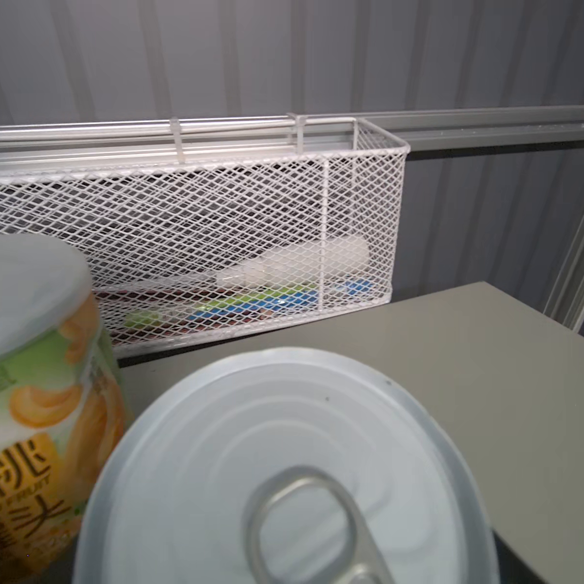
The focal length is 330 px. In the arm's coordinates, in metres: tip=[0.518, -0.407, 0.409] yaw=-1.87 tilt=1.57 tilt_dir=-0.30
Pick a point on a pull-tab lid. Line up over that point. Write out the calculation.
Pull-tab lid: at (274, 410)
Where the gripper would land: (280, 482)
Gap right in the picture ≈ -0.001 m
Gap up in the picture ≈ 0.000 m
Picture right, in the arm's axes = (cos(yaw), sin(yaw)) = (cos(-1.87), sin(-1.87)) = (-0.295, -0.956)
Picture up, in the arm's axes = (-sin(yaw), cos(yaw)) = (0.956, -0.295)
Move = gap right * picture right + gap up * picture up = -0.001 * (-0.295, -0.956) + 0.000 * (0.956, -0.295) = (0.000, 0.001) m
New position = tip + move = (0.518, -0.407) + (0.000, 0.001) = (0.518, -0.406) m
Length of the move = sqrt(0.000^2 + 0.001^2) = 0.001 m
Lined up before moving (within 0.02 m)? 0.001 < 0.02, so yes
